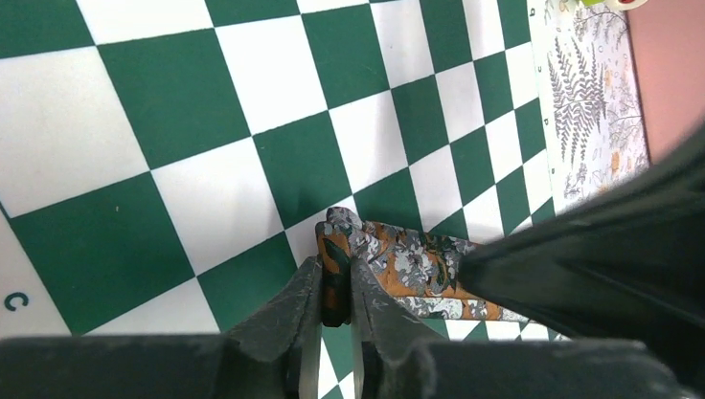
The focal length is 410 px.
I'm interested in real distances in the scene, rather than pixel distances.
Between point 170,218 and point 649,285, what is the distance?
15.7 cm

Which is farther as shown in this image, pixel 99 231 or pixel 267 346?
pixel 99 231

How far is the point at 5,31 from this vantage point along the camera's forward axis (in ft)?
0.332

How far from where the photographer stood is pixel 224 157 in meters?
0.140

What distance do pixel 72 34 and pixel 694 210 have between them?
185 mm

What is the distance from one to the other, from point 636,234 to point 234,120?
13.8 cm

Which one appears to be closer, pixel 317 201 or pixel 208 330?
pixel 208 330

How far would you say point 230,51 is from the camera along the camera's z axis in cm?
14.1

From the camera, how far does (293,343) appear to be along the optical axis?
0.239 feet

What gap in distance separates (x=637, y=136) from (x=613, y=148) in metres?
0.073

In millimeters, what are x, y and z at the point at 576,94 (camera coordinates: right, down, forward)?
(180, -85, 338)

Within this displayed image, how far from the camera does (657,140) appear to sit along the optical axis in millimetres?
459

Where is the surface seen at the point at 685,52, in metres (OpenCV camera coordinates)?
(0.308, -0.136, 0.391)

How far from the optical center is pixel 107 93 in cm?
11.6

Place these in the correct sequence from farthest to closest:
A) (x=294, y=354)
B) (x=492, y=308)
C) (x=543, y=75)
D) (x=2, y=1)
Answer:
1. (x=543, y=75)
2. (x=492, y=308)
3. (x=2, y=1)
4. (x=294, y=354)

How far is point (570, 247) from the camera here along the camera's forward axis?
13.9 cm

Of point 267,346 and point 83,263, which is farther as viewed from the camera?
point 83,263

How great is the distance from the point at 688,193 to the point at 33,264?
0.611ft

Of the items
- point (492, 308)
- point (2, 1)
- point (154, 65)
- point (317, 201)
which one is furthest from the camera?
point (492, 308)

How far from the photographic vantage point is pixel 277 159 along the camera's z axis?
0.154m

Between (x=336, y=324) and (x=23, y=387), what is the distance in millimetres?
115

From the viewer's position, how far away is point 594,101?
1.199 ft

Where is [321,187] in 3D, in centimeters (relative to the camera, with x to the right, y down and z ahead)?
(-1.3, -0.5, 16.8)
